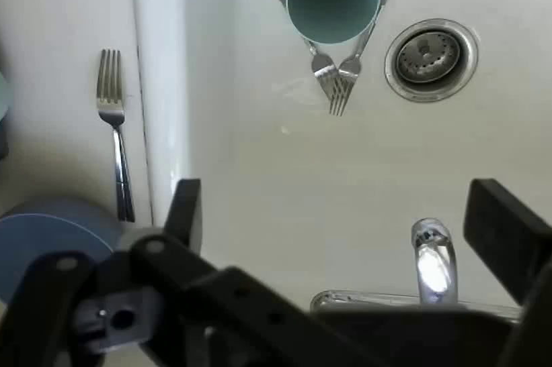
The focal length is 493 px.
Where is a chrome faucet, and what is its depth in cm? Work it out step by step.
Pixel: (435, 264)
Edge pixels: (415, 264), (455, 259)
Size in the image = sqrt((455 - 415)^2 + (264 - 259)^2) = 40 px
Real size ≈ 2.6 cm
Depth = focal length * real size / size in the image = 493 * 2.6 / 40 = 32.0 cm
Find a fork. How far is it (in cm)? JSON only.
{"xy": [115, 123], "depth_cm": 49.3}
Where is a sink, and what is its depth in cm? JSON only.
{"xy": [265, 163], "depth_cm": 68.3}
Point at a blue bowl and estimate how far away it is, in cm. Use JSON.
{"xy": [24, 238], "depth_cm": 56.2}
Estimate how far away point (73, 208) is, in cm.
53.0
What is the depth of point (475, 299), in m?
0.560
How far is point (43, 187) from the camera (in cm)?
55.1
